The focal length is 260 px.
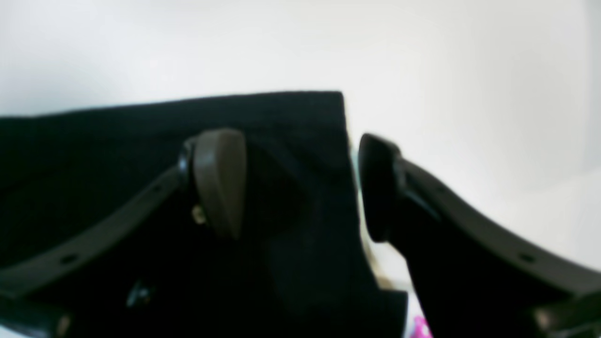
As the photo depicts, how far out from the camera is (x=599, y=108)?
0.161 metres
